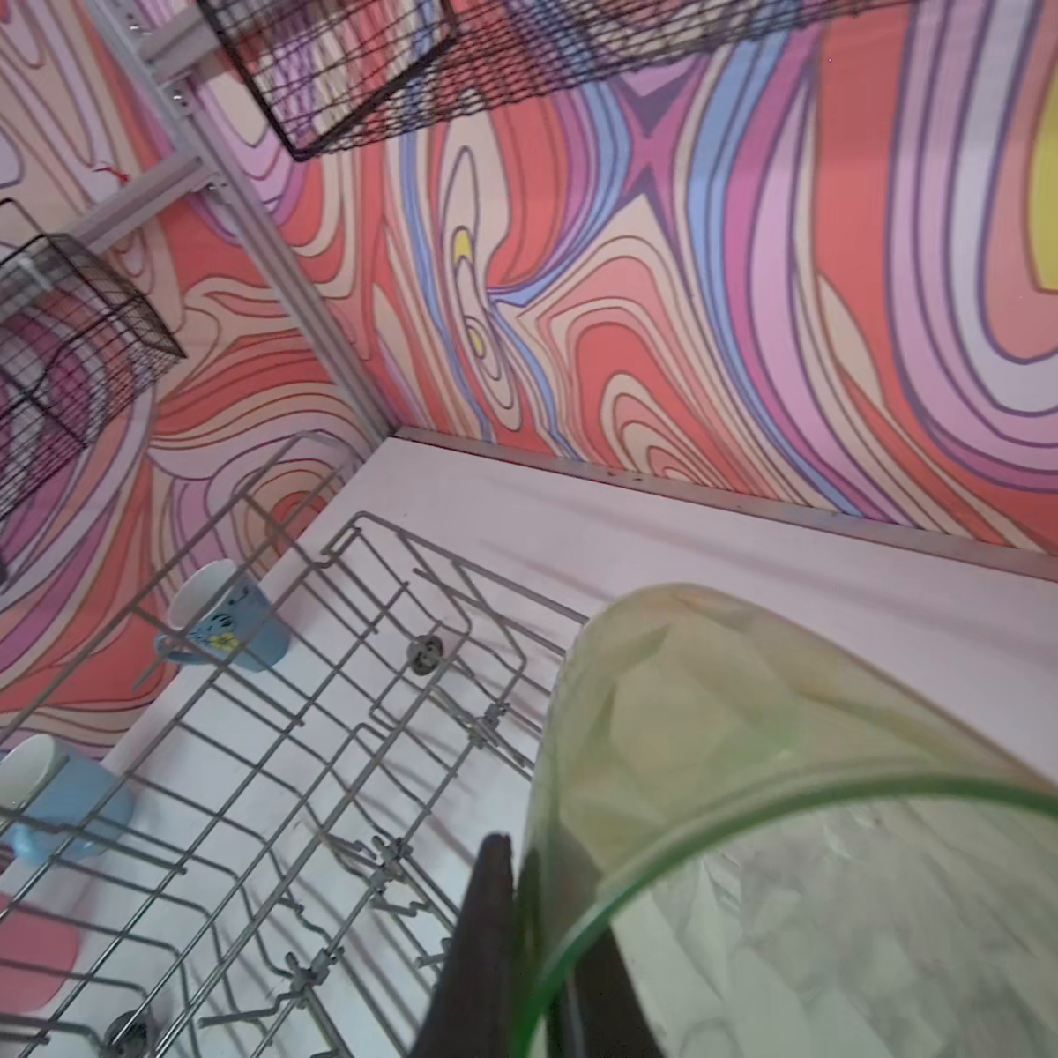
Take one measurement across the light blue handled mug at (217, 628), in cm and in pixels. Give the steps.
Real size ≈ 11.2 cm
Opposite edges: (180, 590), (257, 670)
Size in the image = sqrt((257 - 180)^2 + (670 - 590)^2) = 111 px
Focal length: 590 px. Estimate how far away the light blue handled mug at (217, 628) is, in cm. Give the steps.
Distance = focal length * real size / size in the image = 590 * 11.2 / 111 = 59.5 cm
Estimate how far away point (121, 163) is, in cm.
62.1
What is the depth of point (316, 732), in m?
0.565
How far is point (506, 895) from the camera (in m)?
0.078
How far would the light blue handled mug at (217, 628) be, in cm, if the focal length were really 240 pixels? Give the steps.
Distance = focal length * real size / size in the image = 240 * 11.2 / 111 = 24.2 cm
